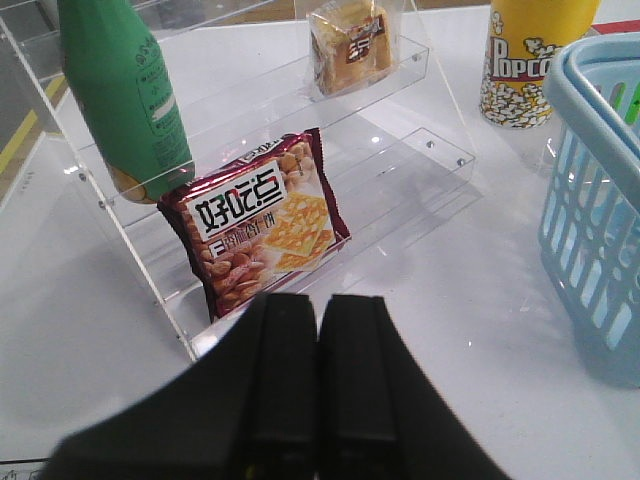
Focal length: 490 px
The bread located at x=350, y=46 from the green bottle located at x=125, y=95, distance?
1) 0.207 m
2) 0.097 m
1)
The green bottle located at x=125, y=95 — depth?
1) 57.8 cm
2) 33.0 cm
2)
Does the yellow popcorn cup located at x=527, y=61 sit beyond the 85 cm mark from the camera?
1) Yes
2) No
2)
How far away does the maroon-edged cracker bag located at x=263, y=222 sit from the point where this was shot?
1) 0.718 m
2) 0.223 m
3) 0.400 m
3)
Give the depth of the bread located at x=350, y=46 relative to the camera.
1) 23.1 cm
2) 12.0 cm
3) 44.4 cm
3)
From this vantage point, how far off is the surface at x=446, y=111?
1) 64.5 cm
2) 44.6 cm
1)
